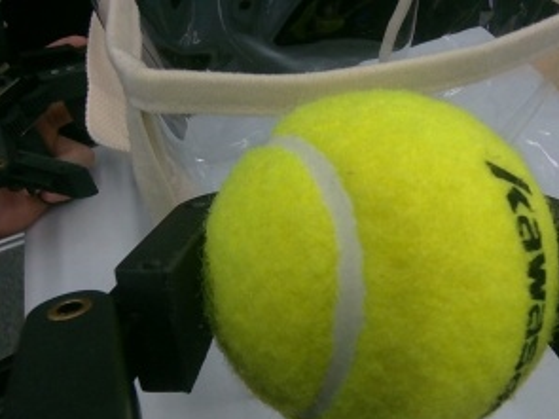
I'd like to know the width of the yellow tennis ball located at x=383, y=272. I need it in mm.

50 mm

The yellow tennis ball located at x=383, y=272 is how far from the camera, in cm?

4.8 cm

